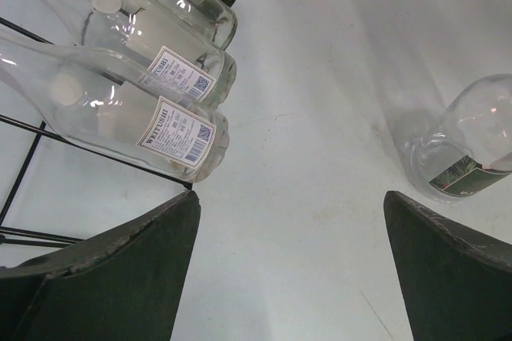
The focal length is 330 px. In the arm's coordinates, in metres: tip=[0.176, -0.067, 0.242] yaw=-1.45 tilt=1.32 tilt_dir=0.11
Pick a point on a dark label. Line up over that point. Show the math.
Dark label: pixel (466, 178)
Where the gripper would land: (277, 264)
Gap right in the image ≈ 0.193 m
Gap up in the image ≈ 0.077 m
Image right, in the arm's axes = (cos(yaw), sin(yaw)) = (cos(-1.45), sin(-1.45)) = (0.121, -0.993)
Image up, in the arm's axes = (-sin(yaw), cos(yaw)) = (0.993, 0.121)
Move = gap right × image right + gap up × image up = 0.193 × (0.121, -0.993) + 0.077 × (0.993, 0.121) = (0.100, -0.182) m
Target = tip + move = (0.176, -0.067) + (0.100, -0.182) = (0.276, -0.249) m
Length of the move = √(0.100² + (-0.182)²) = 0.208 m
Lined up already (within 0.02 m)? 0.208 ≥ 0.02, so no
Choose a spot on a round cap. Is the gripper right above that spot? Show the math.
Round cap: pixel (108, 1)
Where the gripper would land: (277, 264)
Gap right in the image ≈ -0.171 m
Gap up in the image ≈ 0.222 m
Image right, in the arm's axes = (cos(yaw), sin(yaw)) = (cos(-1.45), sin(-1.45)) = (0.121, -0.993)
Image up, in the arm's axes = (-sin(yaw), cos(yaw)) = (0.993, 0.121)
Move = gap right × image right + gap up × image up = -0.171 × (0.121, -0.993) + 0.222 × (0.993, 0.121) = (0.200, 0.197) m
Target = tip + move = (0.176, -0.067) + (0.200, 0.197) = (0.376, 0.130) m
Length of the move = √(0.200² + 0.197²) = 0.281 m
Lined up (within 0.02 m)? 0.281 ≥ 0.02, so no
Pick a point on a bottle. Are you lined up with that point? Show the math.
Bottle: pixel (164, 134)
Where the gripper would land: (277, 264)
Gap right in the image ≈ -0.107 m
Gap up in the image ≈ 0.098 m
Image right, in the arm's axes = (cos(yaw), sin(yaw)) = (cos(-1.45), sin(-1.45)) = (0.121, -0.993)
Image up, in the arm's axes = (-sin(yaw), cos(yaw)) = (0.993, 0.121)
Move = gap right × image right + gap up × image up = -0.107 × (0.121, -0.993) + 0.098 × (0.993, 0.121) = (0.084, 0.118) m
Target = tip + move = (0.176, -0.067) + (0.084, 0.118) = (0.260, 0.051) m
Length of the move = √(0.084² + 0.118²) = 0.145 m
Lined up (within 0.02 m)? 0.145 ≥ 0.02, so no
